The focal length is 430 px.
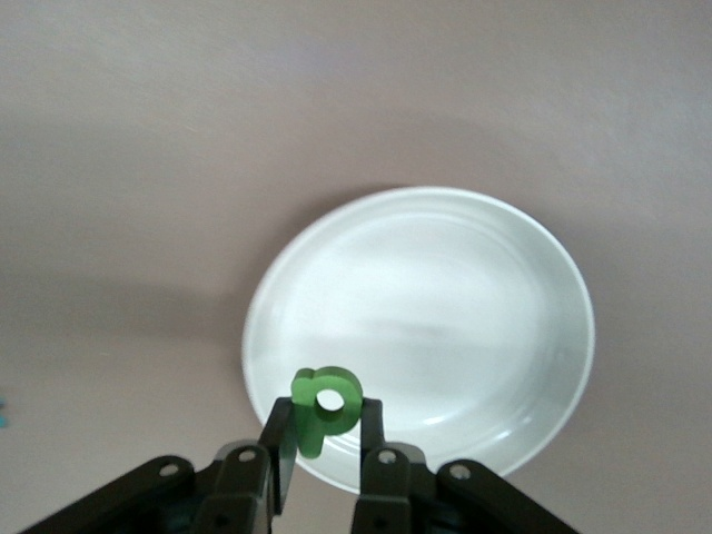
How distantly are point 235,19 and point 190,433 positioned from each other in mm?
247

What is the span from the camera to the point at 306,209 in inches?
9.44

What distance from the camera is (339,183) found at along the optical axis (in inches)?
9.29

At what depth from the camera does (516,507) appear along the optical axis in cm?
9.6

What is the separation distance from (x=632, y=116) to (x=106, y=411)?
35.9 centimetres

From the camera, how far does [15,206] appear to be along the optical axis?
23.3 cm

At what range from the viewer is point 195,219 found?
0.24m

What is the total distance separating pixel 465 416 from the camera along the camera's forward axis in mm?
278

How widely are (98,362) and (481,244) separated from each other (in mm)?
241

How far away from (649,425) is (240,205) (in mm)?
305

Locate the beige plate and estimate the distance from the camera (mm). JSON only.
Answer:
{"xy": [445, 223], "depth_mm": 234}

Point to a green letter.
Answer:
(326, 399)

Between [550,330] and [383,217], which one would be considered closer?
[383,217]

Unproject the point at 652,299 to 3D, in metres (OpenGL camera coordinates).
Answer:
(0.182, -0.019, -0.264)

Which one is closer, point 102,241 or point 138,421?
point 102,241

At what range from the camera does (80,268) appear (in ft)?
0.81

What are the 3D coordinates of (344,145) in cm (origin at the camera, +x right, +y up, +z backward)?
(-0.8, 6.6, -23.0)

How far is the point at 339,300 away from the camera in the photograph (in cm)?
25.1

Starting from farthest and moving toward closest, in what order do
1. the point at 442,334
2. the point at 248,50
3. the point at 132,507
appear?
1. the point at 442,334
2. the point at 248,50
3. the point at 132,507
